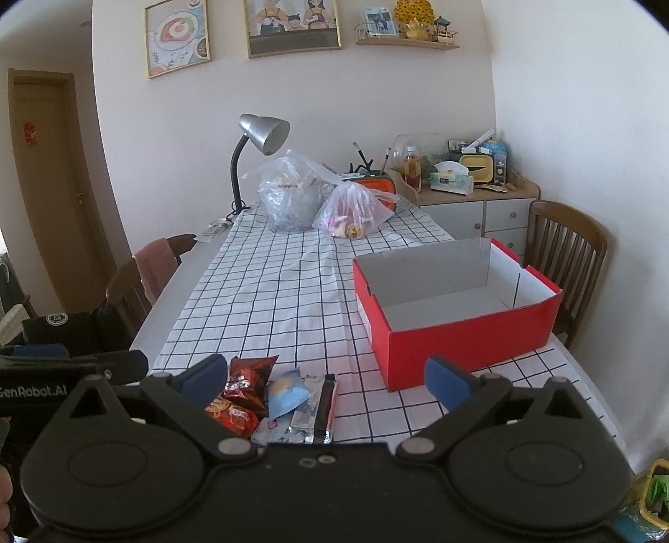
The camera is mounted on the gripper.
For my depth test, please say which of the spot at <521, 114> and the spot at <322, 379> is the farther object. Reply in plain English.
Probably the spot at <521, 114>.
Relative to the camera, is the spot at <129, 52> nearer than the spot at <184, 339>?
No
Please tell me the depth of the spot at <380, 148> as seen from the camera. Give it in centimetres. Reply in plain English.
I'd say 125 cm.
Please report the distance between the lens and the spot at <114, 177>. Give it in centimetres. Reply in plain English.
113 cm.
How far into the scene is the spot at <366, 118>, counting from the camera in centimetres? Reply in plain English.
Its depth is about 118 cm.
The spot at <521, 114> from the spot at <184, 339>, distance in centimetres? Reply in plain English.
roughly 150 cm
